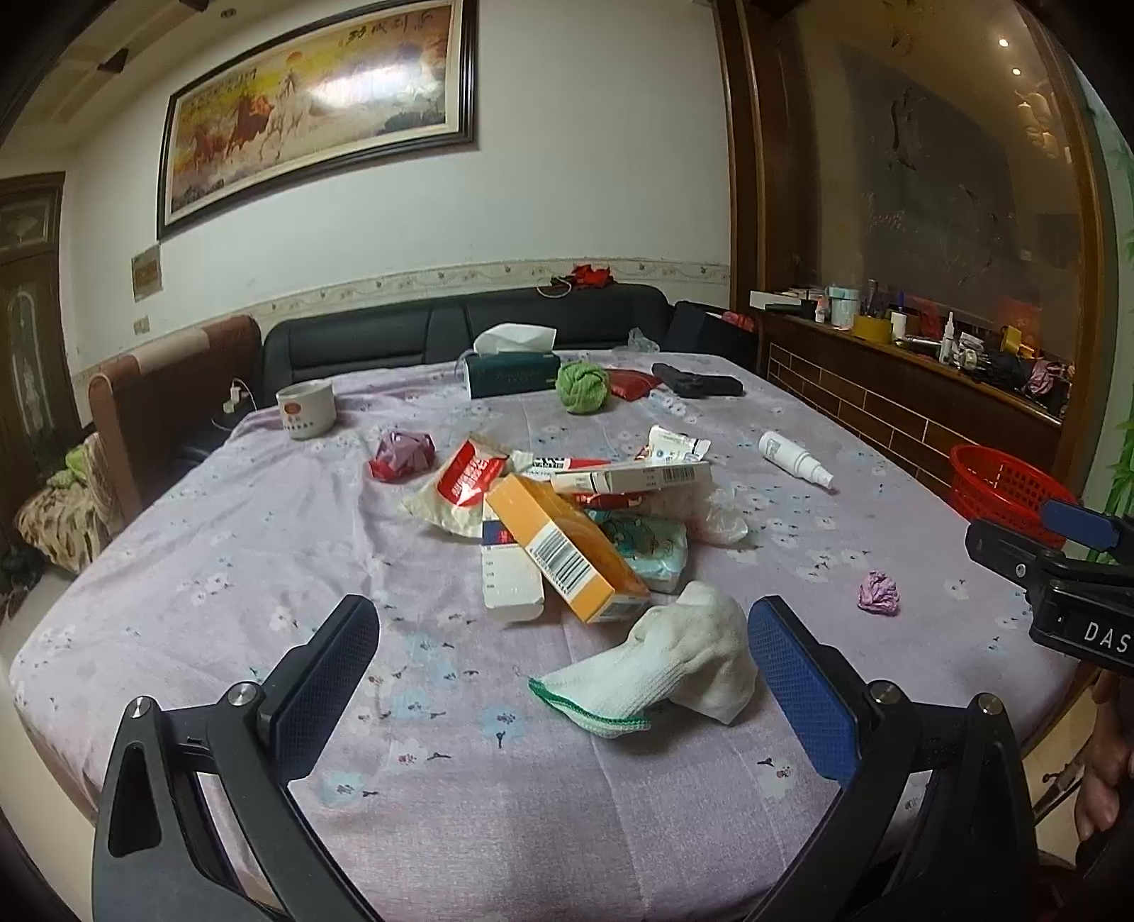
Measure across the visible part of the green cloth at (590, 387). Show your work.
Physical size: about 7.1 cm
Endpoints: (556, 387), (609, 387)
Size in pixels = 609 - 556 = 53 px
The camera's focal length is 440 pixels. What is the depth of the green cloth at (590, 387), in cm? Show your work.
Distance from the camera = focal length * physical size / size in pixels = 440 * 7.1 / 53 = 58.9 cm
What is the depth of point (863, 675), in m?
0.179
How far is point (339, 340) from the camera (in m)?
1.571
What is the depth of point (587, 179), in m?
1.603
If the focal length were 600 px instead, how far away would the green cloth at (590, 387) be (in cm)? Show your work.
Distance from the camera = focal length * physical size / size in pixels = 600 * 7.1 / 53 = 80.4 cm
